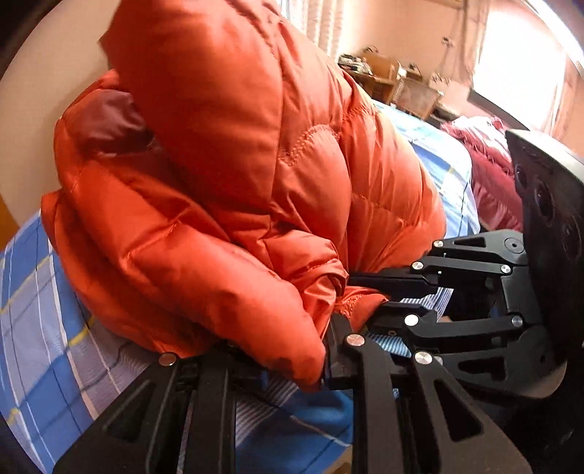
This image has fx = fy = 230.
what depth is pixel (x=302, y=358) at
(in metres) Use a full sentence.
Relative to the camera, pixel (x=302, y=358) sits at a depth of 0.07 m.
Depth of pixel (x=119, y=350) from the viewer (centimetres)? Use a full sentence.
The distance from the camera to pixel (x=119, y=350) is 11 cm.
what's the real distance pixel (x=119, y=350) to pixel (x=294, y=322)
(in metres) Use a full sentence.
Pixel (x=119, y=350) and pixel (x=294, y=322) sit about 0.14 m from each other.
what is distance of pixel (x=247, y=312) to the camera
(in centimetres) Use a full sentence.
Looking through the camera, pixel (x=247, y=312) is about 7 cm away.
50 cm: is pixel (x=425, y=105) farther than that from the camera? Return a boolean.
true
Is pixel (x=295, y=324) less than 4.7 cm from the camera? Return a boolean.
false
